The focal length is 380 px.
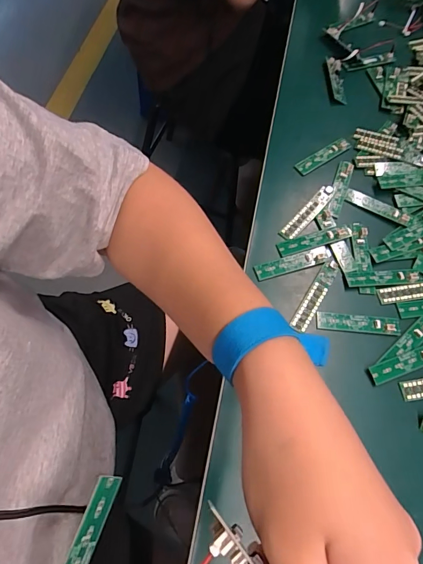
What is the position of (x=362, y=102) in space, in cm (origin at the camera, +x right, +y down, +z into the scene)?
(20.3, -24.1, 50.5)

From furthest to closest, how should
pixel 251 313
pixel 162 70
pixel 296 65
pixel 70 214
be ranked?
pixel 162 70
pixel 296 65
pixel 70 214
pixel 251 313

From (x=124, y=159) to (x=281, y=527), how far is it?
0.224 metres

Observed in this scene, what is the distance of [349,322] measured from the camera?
0.374m

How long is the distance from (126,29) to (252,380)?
32.02 inches

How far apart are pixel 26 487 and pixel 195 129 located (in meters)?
0.856

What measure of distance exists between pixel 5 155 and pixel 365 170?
40.4 centimetres

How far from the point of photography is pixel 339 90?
0.505m

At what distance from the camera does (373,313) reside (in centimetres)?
38.5

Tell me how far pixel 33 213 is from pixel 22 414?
127mm

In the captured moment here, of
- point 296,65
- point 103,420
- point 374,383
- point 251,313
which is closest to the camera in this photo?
point 251,313

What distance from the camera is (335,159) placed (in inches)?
18.20

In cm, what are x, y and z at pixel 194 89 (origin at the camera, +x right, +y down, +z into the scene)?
(-3.7, -42.6, 83.0)

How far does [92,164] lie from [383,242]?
0.323 metres

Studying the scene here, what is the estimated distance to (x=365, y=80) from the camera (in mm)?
530

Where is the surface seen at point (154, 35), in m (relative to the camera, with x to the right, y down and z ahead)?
(-0.110, -0.480, 0.732)

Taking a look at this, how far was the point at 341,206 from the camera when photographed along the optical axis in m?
0.434

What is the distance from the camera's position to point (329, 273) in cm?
39.0

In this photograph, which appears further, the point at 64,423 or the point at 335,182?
the point at 335,182

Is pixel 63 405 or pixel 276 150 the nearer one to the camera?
pixel 63 405

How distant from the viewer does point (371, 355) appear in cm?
36.4

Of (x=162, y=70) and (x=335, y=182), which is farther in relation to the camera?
(x=162, y=70)

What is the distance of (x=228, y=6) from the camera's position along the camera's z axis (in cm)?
64.4
